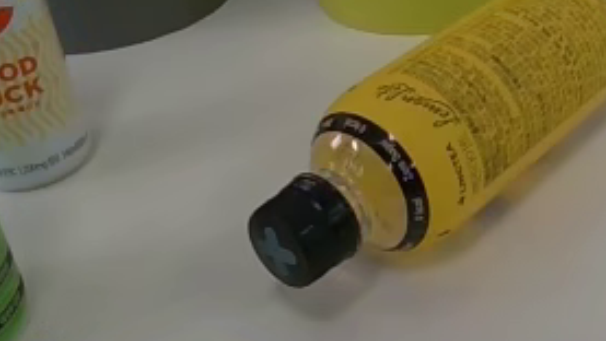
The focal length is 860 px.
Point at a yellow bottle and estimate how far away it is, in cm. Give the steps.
Position in the image: (425, 143)
Opposite edges: (401, 60), (502, 186)
Size in pixels = √((502 − 401)² + (186 − 60)²) = 161 px
Real size ≈ 5.8 cm
Distance from the camera = focal length × real size / size in pixels = 860 × 5.8 / 161 = 31.0 cm
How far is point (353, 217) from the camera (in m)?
0.28
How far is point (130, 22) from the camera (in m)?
0.53
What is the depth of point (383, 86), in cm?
29.6
